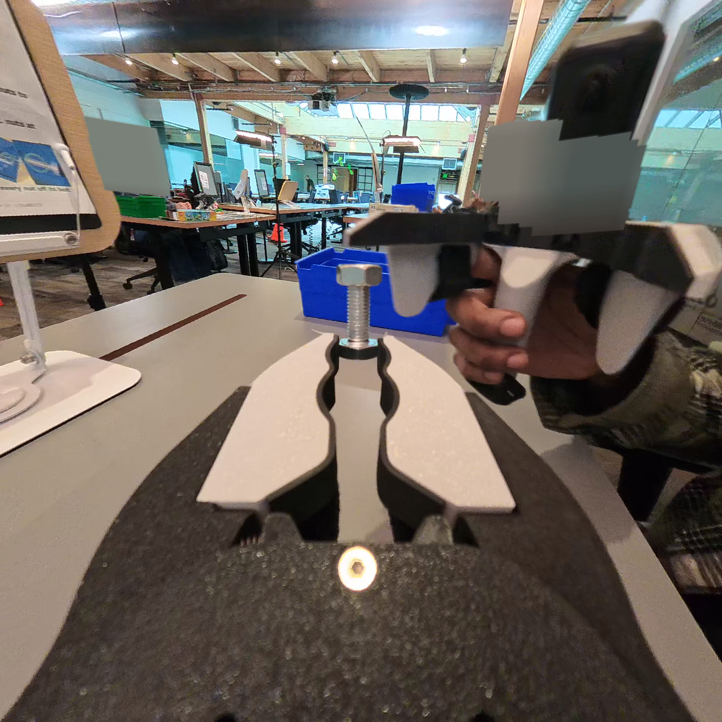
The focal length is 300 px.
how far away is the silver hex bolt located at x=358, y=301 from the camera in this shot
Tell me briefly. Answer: Somewhere near 0.122 m.
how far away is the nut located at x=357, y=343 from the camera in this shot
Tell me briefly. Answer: Somewhere near 0.126 m.
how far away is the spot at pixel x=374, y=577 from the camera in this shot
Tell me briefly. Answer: Somewhere near 0.049 m.
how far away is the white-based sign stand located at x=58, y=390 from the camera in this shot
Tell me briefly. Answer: Somewhere near 0.330 m.
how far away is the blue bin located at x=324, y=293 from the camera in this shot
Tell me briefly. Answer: Somewhere near 0.550 m.
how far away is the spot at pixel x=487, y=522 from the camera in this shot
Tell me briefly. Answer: Somewhere near 0.061 m.
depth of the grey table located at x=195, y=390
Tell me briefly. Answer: 0.353 m from the camera.
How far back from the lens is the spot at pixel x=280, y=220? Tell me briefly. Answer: 3.279 m or so.
